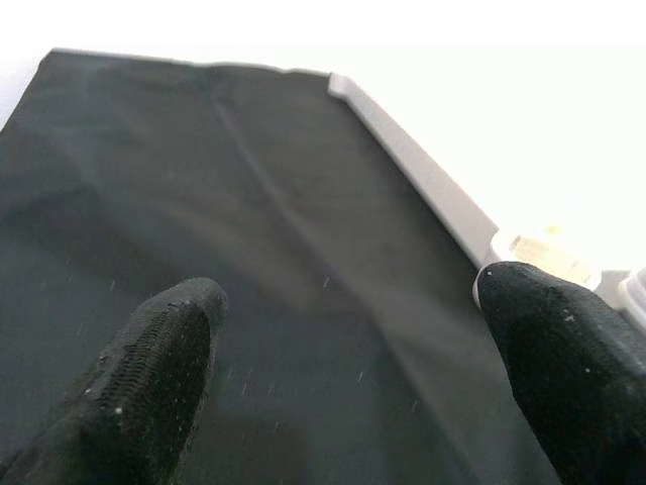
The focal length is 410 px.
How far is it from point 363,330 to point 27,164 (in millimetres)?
227

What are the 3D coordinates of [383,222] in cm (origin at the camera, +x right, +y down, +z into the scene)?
(3.9, -1.2, 27.5)

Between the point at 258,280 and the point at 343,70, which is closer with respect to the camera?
the point at 258,280

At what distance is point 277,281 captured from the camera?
0.668 feet

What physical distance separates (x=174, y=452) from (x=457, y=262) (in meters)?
0.208

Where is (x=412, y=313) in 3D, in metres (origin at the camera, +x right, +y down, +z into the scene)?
(0.043, 0.036, 0.202)

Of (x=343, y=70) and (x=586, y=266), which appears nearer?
(x=586, y=266)

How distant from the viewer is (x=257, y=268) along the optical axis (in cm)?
20.9

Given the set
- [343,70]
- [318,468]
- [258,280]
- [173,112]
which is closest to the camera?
[318,468]

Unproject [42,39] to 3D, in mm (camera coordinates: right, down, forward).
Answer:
(-338, -242, 492)

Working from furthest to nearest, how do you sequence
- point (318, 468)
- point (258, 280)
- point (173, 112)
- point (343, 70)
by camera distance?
point (343, 70), point (173, 112), point (258, 280), point (318, 468)

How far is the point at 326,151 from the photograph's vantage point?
0.366 metres

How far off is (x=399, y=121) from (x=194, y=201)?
21.9cm

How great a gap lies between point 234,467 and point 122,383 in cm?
8.2

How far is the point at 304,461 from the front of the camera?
134 millimetres

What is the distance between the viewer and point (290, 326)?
18.0 cm

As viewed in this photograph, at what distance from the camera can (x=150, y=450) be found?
0.207 feet

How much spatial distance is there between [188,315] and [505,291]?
0.065 m

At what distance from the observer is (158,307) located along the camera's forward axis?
3.06 inches

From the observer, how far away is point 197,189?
0.265 meters

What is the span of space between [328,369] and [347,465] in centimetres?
3.8

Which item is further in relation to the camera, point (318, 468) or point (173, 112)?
point (173, 112)

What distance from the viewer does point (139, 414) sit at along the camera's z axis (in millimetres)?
61
